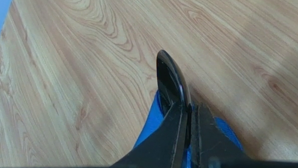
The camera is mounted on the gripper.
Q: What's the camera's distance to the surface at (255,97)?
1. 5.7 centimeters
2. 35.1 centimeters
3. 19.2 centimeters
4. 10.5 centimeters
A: 3.
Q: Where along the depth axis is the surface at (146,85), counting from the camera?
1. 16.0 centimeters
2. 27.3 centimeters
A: 2.
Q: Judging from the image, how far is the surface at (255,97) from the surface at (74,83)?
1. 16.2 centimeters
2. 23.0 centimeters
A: 2.
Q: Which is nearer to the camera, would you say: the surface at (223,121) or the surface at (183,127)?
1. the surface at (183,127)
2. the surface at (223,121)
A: 1.
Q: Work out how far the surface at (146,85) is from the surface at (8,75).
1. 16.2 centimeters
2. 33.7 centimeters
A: 2.
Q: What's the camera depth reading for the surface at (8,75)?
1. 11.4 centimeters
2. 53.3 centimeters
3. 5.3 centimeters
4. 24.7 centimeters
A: 2.
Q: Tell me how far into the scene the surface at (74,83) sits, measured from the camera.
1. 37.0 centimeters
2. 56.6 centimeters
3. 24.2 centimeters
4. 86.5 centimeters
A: 1.
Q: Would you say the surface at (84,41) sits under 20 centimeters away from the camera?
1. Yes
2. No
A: 2.
